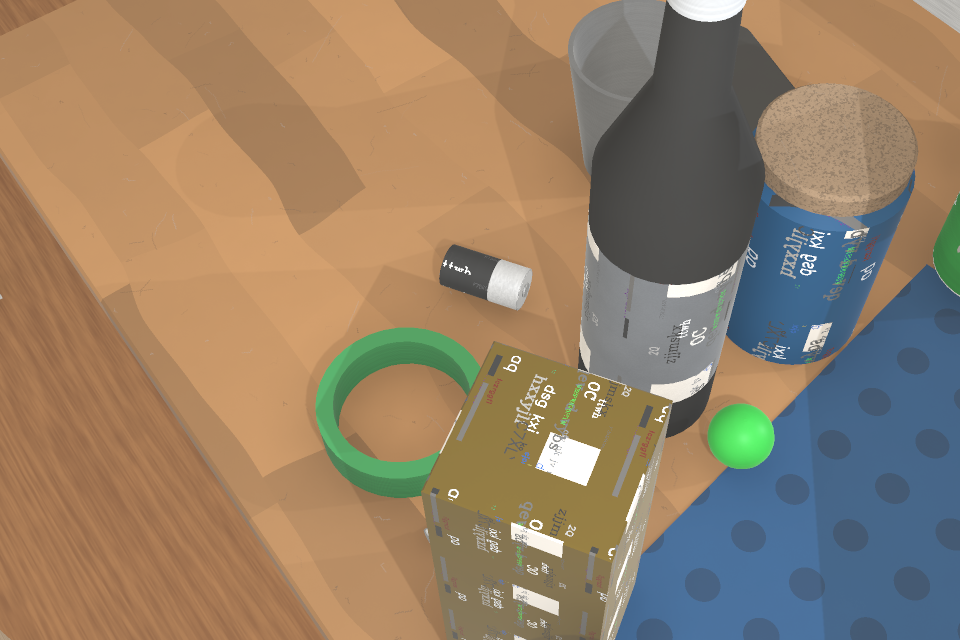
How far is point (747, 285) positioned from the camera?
63.3 cm

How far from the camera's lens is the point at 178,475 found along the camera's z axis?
1585 mm

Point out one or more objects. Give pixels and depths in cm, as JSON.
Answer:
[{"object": "box", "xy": [542, 501], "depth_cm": 42.5}, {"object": "ball", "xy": [740, 436], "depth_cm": 61.4}]

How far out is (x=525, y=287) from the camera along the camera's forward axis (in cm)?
69.2

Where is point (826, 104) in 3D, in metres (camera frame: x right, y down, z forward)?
(0.173, -0.107, 0.586)

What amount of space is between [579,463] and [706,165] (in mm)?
138

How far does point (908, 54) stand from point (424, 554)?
19.12 inches

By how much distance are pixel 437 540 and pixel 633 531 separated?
0.078 meters

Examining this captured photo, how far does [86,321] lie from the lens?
173.0cm

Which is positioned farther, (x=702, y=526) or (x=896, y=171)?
(x=702, y=526)

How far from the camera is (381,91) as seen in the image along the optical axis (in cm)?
80.8

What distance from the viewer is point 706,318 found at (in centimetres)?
55.9

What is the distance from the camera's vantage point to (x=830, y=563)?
1.998ft

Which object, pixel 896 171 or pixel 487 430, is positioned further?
pixel 896 171

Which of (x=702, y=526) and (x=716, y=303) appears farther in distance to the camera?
(x=702, y=526)

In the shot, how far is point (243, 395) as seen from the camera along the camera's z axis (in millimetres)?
678

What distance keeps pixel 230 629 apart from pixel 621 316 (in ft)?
3.453

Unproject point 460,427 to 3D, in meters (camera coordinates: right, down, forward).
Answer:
(-0.007, 0.040, 0.442)
